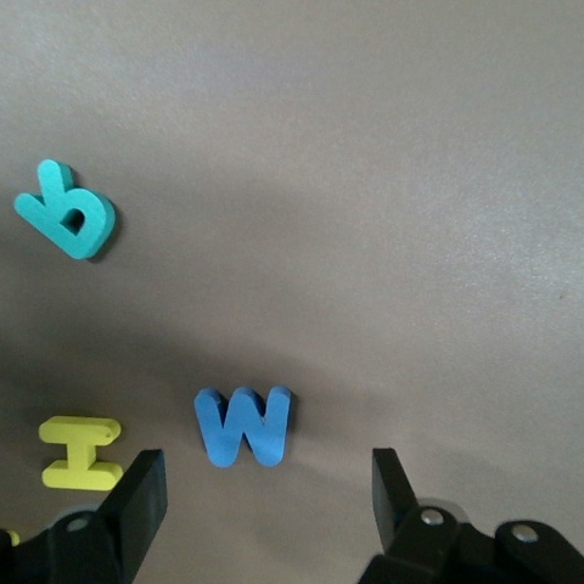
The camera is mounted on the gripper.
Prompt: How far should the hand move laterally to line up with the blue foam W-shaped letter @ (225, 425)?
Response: Left 1.9 centimeters.

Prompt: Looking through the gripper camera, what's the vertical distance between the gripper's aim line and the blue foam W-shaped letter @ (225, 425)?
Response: Up 0.3 centimeters.

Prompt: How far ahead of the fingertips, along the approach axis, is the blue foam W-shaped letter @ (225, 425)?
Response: 2.8 centimeters.

